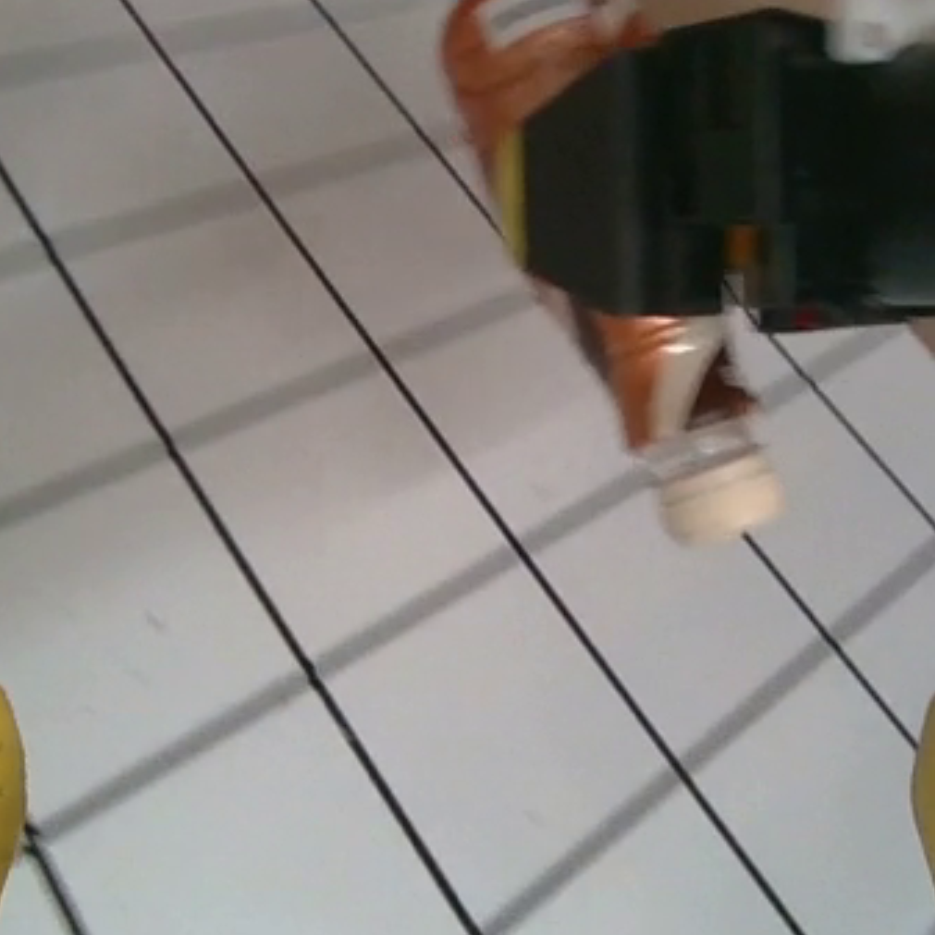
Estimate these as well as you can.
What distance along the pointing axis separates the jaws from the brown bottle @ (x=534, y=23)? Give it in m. The brown bottle @ (x=534, y=23) is 0.233 m ahead.
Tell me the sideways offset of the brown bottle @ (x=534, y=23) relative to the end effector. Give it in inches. About 0.8 in to the right.
